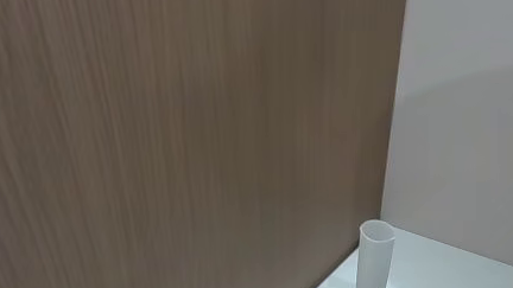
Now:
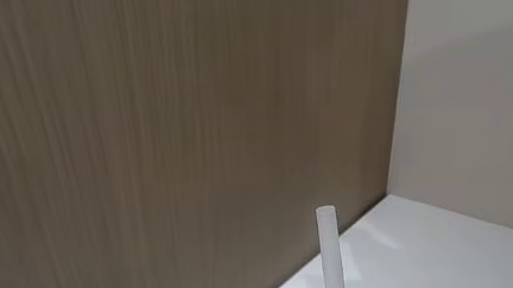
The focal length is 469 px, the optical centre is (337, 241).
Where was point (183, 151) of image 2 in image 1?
[173, 227]
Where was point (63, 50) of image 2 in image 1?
[52, 162]
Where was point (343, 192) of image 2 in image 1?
[337, 230]
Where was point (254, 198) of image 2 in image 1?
[246, 255]
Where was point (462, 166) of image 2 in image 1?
[456, 201]
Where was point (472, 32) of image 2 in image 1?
[466, 73]
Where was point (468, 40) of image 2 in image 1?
[463, 81]
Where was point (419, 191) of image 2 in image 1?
[414, 222]
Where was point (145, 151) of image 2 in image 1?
[135, 235]
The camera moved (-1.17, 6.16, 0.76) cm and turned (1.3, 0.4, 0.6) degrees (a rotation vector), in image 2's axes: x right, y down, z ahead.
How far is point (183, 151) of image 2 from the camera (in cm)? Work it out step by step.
Same point in image 1: (173, 227)
Lens distortion: small
Without the rotation = (173, 227) rotated by (-1.3, -0.4, -0.6) degrees = (169, 239)
Disparity in y = 239 - 151 = 88 px
Pixels from centre = 239 - 241 = -2 px
Depth = (focal length · move down - pixels from centre · move ahead) / disparity = (469 · 6.16 - (-2) · 0.76) / 88 = (2889.04 - (-1.52)) / 88 = 2890.56 / 88 = 32.8 cm
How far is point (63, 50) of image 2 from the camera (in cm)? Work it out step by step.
Same point in image 1: (52, 162)
Lens distortion: small
Without the rotation = (52, 162) rotated by (-1.3, -0.4, -0.6) degrees = (48, 176)
Disparity in y = 176 - 50 = 126 px
Pixels from centre = 176 - 241 = -65 px
Depth = (focal length · move down - pixels from centre · move ahead) / disparity = (469 · 6.16 - (-65) · 0.76) / 126 = (2889.04 - (-49.4)) / 126 = 2938.44 / 126 = 23.3 cm
